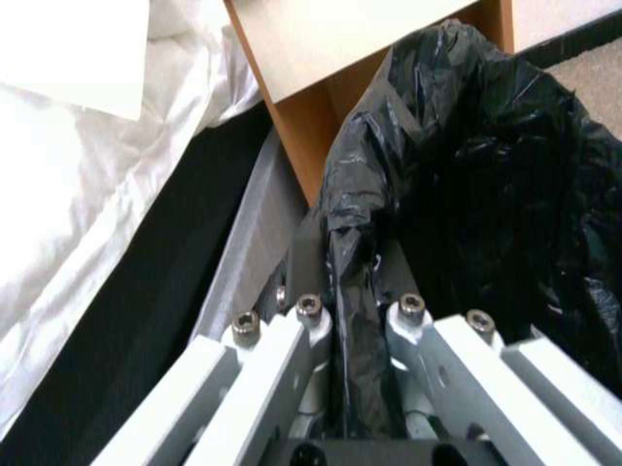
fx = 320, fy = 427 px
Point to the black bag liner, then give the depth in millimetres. (453, 162), 170 millimeters
